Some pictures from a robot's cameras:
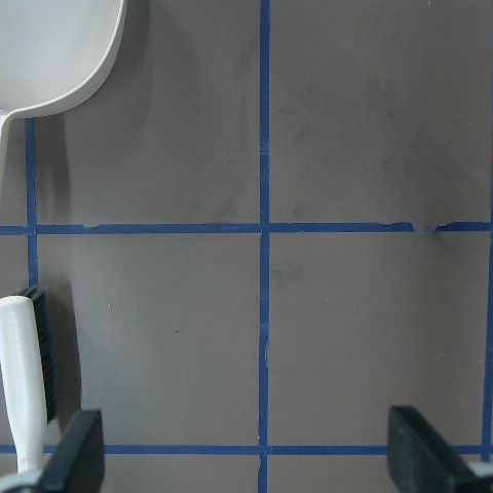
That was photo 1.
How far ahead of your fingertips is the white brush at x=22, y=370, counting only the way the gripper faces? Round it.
About 29 centimeters.

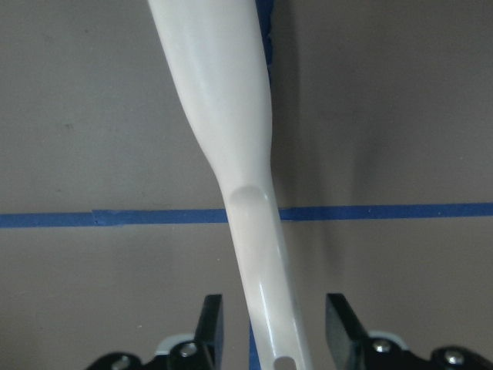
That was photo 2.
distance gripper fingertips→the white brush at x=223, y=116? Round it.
About 9 centimeters.

